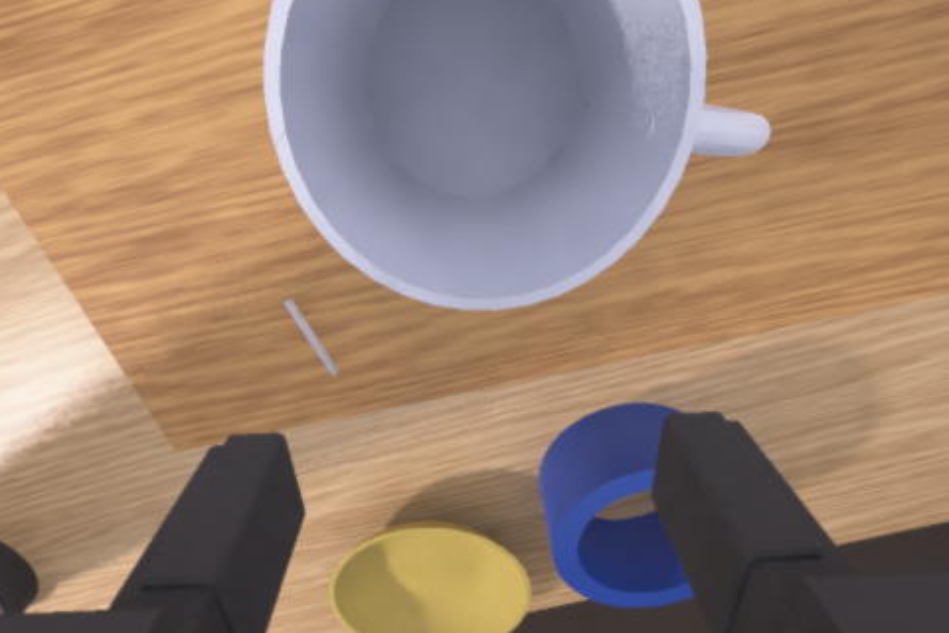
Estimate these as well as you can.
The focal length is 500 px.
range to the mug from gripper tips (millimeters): 154
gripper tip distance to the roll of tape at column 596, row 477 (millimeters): 168
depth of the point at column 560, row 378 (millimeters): 261
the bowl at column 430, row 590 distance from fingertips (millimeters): 289
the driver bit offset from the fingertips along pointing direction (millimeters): 147
